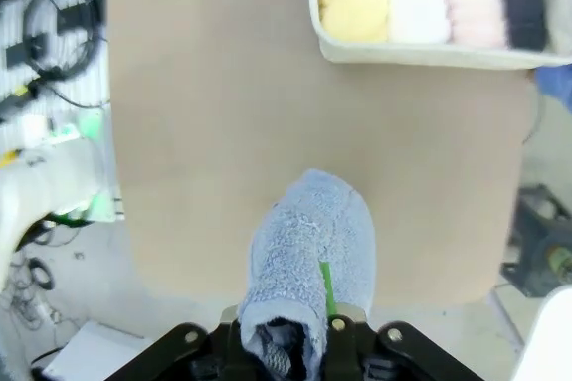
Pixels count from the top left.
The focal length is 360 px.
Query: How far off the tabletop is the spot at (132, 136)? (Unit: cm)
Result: 0.0 centimeters
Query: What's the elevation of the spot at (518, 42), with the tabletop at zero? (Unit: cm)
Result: 7.7 centimeters
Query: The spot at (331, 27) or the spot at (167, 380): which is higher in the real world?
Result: the spot at (167, 380)
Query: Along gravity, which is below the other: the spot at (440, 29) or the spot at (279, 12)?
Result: the spot at (279, 12)
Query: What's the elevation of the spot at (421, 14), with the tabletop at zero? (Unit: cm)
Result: 7.9 centimeters
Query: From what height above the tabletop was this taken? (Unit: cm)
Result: 46.7 centimeters
